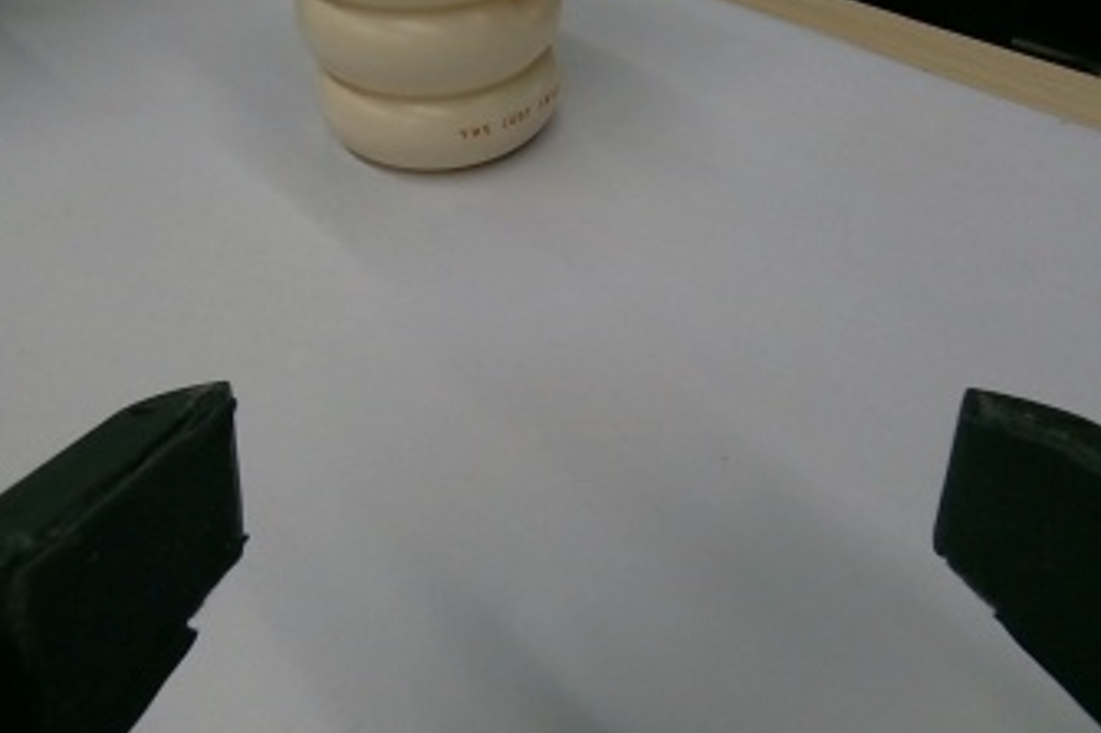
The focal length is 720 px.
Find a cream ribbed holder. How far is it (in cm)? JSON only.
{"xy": [432, 31], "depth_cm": 24.2}
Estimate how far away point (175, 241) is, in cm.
26.7
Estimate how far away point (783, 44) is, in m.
0.351
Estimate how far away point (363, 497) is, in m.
0.193
